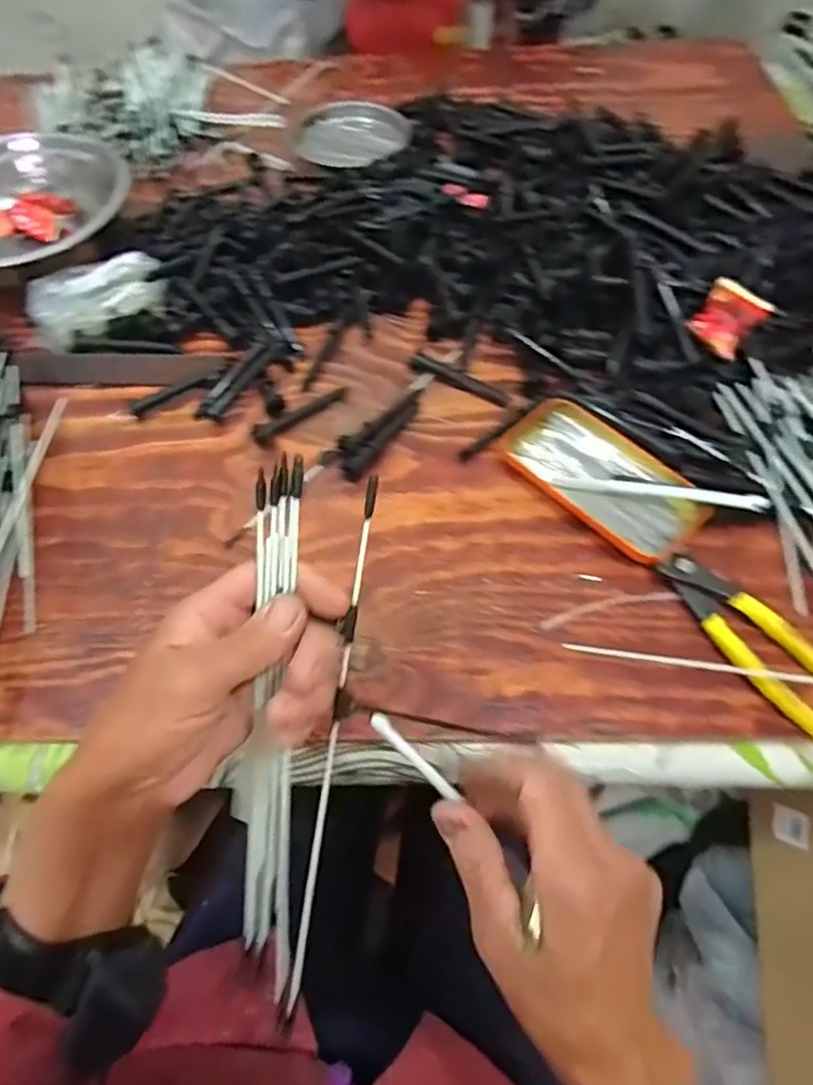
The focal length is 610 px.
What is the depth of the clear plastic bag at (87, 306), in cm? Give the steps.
Endpoints: (26, 313), (161, 264)
Real size ≈ 13.1 cm
Apparent size = √((161 - 26)² + (313 - 264)²) = 144 px
Distance = focal length × real size / apparent size = 610 × 13.1 / 144 = 55.5 cm
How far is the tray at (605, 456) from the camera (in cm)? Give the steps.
Endpoints: (523, 417), (685, 542)
Real size ≈ 15.4 cm
Apparent size = √((685 - 523)² + (542 - 417)²) = 205 px
Distance = focal length × real size / apparent size = 610 × 15.4 / 205 = 45.8 cm
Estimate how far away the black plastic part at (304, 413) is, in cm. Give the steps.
Endpoints: (252, 437), (346, 394)
Real size ≈ 8.7 cm
Apparent size = √((346 - 252)² + (437 - 394)²) = 103 px
Distance = focal length × real size / apparent size = 610 × 8.7 / 103 = 51.5 cm
